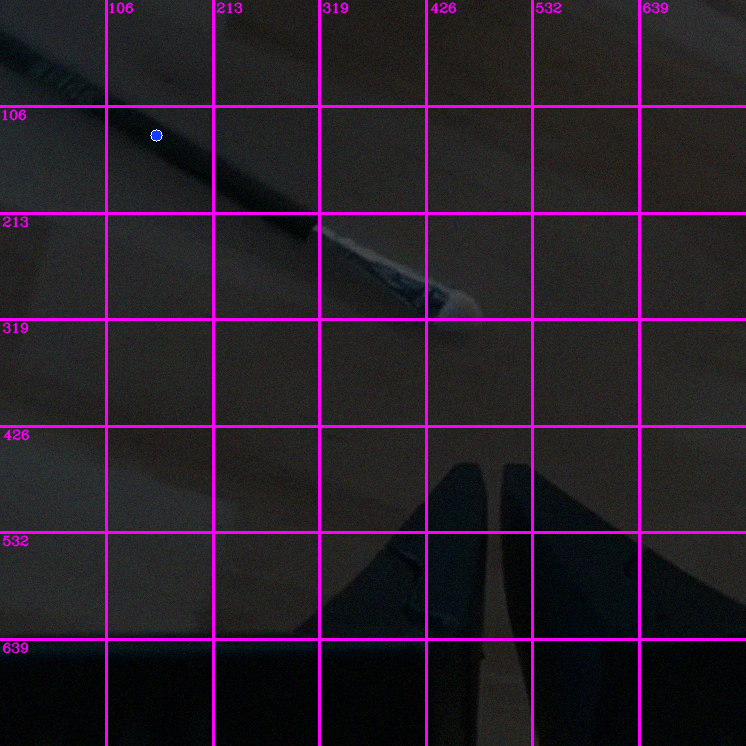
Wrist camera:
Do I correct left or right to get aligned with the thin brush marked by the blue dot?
Left

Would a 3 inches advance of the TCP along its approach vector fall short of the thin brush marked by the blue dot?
No

